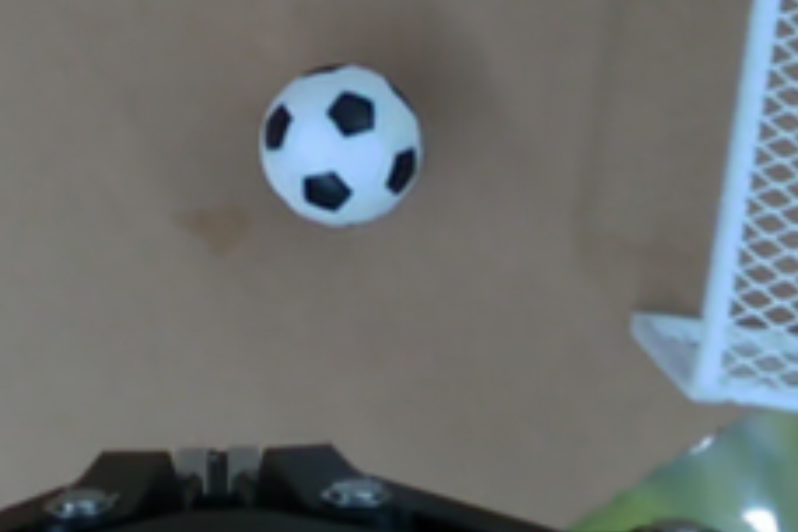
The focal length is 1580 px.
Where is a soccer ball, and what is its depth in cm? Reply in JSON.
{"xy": [337, 120], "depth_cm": 33.7}
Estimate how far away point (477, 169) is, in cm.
37.1
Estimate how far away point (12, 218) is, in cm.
37.8
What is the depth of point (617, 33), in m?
0.37
